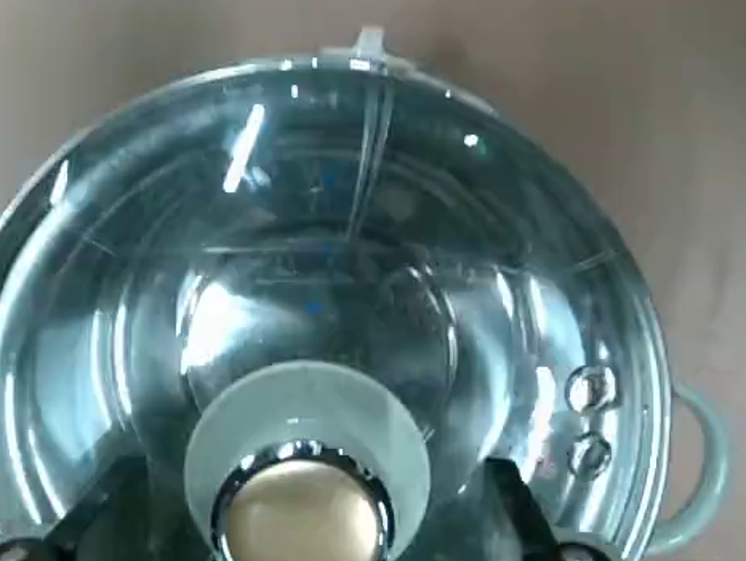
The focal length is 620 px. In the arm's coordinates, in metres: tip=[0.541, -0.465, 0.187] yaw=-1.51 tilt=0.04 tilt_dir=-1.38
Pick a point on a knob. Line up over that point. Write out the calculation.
Knob: at (301, 512)
Where the gripper would land: (318, 473)
Offset right in the image ≈ -0.004 m
Offset up in the image ≈ 0.003 m
Image right, in the arm's axes = (cos(yaw), sin(yaw)) = (cos(-1.51), sin(-1.51)) = (0.061, -0.998)
Image up, in the arm's axes = (-sin(yaw), cos(yaw)) = (0.998, 0.061)
Move = offset right × image right + offset up × image up = -0.004 × (0.061, -0.998) + 0.003 × (0.998, 0.061) = (0.003, 0.004) m
Goal = tip + move = (0.541, -0.465) + (0.003, 0.004) = (0.544, -0.461) m
Distance to move = √(0.003² + 0.004²) = 0.005 m
Lined up before moving (within 0.02 m)? 0.005 < 0.02, so yes
